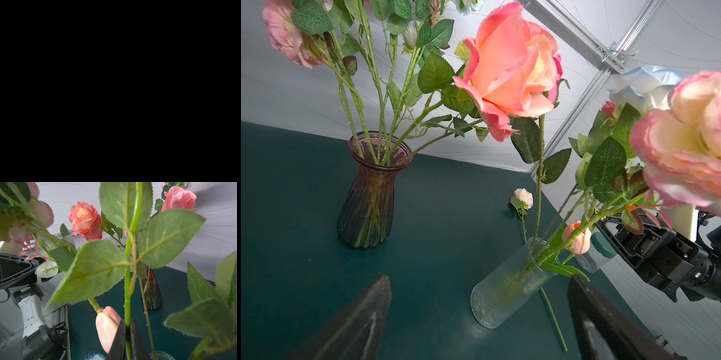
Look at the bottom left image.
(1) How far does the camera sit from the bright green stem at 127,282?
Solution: ~8.2 cm
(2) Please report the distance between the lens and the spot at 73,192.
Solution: ~56.2 cm
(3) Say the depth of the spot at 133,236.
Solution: ~7.3 cm
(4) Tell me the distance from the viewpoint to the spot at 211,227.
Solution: ~43.0 cm
